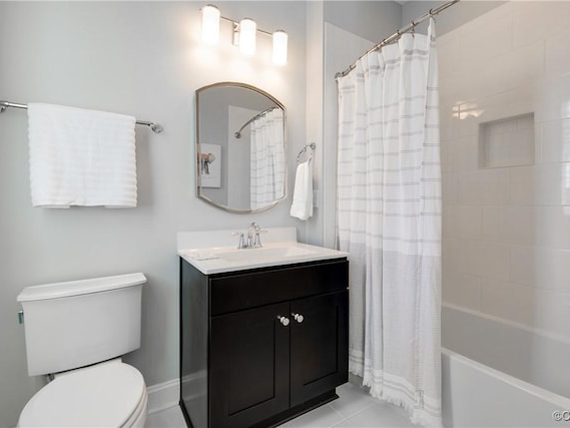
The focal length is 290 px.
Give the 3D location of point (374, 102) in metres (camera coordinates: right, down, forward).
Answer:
(0.50, -0.62, 1.62)

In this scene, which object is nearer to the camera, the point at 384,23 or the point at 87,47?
the point at 87,47

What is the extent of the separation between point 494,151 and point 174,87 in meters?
2.08

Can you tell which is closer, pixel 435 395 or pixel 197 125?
pixel 435 395

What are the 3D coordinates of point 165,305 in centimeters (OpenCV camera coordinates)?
(-67, 52, 168)

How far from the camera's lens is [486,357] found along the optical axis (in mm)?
1808

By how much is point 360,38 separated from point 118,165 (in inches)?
72.4

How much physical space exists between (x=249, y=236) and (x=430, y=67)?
132cm

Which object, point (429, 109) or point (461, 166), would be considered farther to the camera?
point (461, 166)

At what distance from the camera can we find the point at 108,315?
4.44 feet

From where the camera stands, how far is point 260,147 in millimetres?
1921

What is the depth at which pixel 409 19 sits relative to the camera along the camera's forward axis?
2.45m

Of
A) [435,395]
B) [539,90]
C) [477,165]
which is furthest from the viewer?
[477,165]

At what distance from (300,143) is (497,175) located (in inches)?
52.2

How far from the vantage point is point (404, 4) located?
2466mm

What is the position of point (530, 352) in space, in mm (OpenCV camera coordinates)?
(1431, 805, 1656)

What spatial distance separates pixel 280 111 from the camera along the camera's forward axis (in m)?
2.01

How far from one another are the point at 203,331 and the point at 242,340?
0.18 m

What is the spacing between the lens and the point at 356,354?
5.70ft

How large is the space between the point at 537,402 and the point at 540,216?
42.4 inches

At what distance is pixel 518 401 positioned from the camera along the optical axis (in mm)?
1122

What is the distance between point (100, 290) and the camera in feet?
4.34

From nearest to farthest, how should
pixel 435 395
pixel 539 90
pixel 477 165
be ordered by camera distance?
pixel 435 395 → pixel 539 90 → pixel 477 165
